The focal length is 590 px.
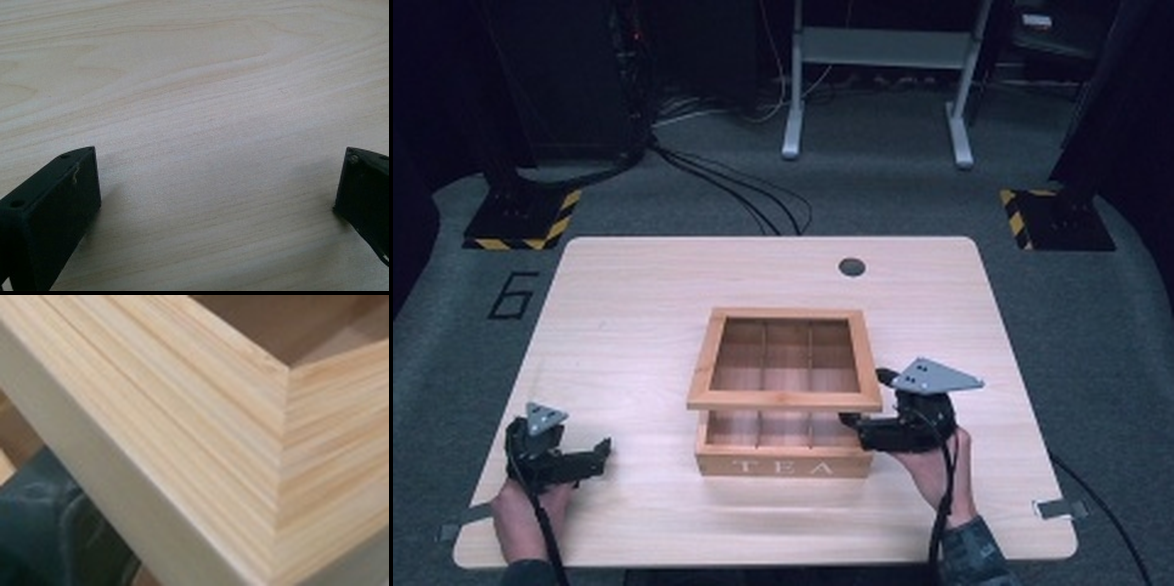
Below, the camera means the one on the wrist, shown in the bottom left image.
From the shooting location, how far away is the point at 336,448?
0.223ft

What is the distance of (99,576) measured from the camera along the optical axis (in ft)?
0.260

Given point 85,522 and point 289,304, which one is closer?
point 85,522

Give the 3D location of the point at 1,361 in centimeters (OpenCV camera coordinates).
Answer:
(-2.6, -1.1, 9.0)

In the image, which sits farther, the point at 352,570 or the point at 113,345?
the point at 113,345

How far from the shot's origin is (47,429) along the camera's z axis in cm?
8.3

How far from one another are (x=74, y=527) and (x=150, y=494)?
13 mm

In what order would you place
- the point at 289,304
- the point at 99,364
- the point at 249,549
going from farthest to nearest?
the point at 289,304 → the point at 99,364 → the point at 249,549

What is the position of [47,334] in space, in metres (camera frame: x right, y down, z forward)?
(-0.019, -0.014, 0.083)

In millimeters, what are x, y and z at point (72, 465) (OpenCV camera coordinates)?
(-14, 3, 79)

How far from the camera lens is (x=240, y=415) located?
0.072 m

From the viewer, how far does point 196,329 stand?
3.38 inches

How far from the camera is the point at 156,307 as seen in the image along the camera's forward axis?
0.090 metres

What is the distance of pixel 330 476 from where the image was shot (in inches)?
2.55

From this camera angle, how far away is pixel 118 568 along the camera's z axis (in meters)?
0.083

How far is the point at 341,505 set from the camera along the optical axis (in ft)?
0.202

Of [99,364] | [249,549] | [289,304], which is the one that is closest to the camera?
[249,549]

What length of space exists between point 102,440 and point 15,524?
0.53 inches

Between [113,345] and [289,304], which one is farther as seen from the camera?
[289,304]

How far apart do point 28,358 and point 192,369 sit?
0.021 metres

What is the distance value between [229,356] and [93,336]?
0.72 inches
